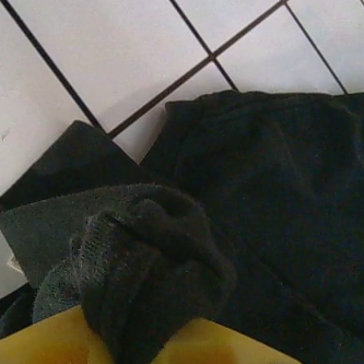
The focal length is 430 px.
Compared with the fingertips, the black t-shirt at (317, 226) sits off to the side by 0.120 m to the right.
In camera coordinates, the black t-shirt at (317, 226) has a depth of 0.263 m.
